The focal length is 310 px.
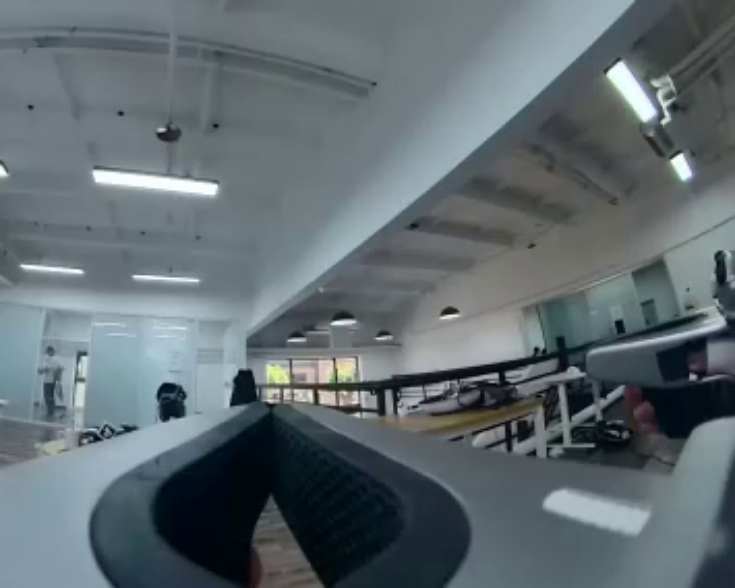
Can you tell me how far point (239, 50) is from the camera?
16.330ft

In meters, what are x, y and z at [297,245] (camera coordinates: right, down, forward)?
(-2.512, -1.775, 11.071)

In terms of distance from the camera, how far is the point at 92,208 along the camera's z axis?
989.4cm

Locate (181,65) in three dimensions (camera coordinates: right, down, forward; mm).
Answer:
(-4214, -5637, 5436)

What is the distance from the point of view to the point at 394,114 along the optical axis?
20.635 feet

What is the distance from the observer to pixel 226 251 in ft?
50.905

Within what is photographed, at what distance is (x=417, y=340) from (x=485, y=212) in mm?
9070

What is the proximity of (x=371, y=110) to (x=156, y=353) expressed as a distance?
15.197 meters

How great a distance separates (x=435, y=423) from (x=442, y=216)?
1235.7 centimetres

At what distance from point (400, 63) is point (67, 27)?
23.892ft

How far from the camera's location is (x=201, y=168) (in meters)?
9.387

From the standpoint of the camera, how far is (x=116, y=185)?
9034mm

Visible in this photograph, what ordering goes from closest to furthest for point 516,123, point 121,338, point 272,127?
1. point 516,123
2. point 272,127
3. point 121,338

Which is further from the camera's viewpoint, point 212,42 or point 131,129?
point 131,129

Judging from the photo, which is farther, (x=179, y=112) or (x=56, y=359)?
(x=56, y=359)

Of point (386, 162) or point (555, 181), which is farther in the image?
point (555, 181)

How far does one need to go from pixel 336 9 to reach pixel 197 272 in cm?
1486.9

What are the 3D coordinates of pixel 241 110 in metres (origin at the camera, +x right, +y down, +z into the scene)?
(-3.335, -5.229, 7.379)

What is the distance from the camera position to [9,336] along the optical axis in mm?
9559

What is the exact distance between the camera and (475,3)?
4111 mm

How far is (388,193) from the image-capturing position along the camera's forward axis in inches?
258.57

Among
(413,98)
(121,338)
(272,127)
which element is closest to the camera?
(413,98)

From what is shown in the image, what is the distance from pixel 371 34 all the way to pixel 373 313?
15.639 metres
